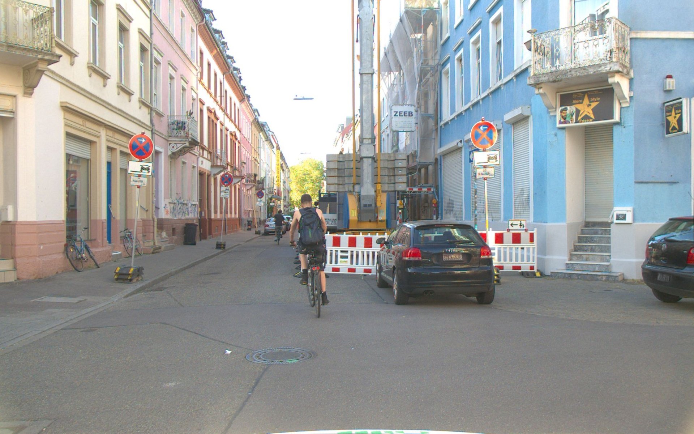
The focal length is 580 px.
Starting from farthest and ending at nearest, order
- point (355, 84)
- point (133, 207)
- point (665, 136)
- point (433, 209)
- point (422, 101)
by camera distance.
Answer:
point (422, 101) > point (433, 209) > point (355, 84) > point (133, 207) > point (665, 136)

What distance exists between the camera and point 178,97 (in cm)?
2773

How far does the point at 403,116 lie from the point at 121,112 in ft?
38.2

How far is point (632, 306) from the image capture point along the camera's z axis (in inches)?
375

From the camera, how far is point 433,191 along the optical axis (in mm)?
25398

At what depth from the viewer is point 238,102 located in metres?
52.1

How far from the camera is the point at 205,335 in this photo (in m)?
7.74

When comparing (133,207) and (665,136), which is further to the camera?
(133,207)

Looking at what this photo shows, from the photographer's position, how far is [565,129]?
13.8 meters

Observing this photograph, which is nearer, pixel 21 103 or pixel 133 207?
pixel 21 103

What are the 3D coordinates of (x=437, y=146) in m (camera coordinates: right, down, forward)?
(3.82, -2.87, 26.26)

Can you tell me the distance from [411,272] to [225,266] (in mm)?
10279

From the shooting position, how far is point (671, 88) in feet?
41.7

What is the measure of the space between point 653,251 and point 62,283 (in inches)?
467

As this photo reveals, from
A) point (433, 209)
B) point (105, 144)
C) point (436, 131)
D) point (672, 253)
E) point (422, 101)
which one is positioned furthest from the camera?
point (422, 101)

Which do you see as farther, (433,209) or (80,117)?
(433,209)

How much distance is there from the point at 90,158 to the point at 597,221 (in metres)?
14.0

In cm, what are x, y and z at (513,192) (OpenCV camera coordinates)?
(455, -56, 1646)

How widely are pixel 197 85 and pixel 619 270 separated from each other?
25611 millimetres

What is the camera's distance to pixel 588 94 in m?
13.3

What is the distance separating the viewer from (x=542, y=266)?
46.9 ft

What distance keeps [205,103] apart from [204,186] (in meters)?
4.79

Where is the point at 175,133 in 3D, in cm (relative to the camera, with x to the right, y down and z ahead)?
(-823, -353, 2704)
